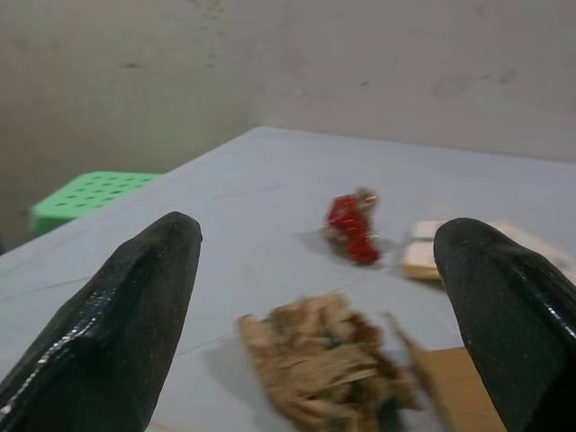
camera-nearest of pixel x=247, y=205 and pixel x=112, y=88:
pixel x=247, y=205
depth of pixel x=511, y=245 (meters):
0.078
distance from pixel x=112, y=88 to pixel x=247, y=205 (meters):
0.726
